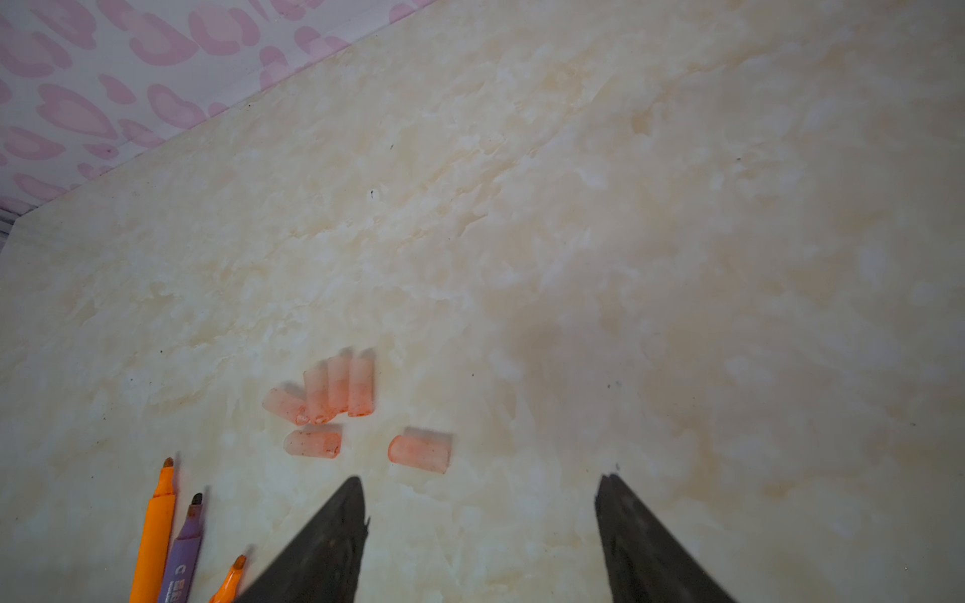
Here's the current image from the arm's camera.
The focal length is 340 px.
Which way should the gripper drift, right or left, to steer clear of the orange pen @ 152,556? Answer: Right
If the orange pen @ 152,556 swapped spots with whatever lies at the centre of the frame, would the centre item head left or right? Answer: Left
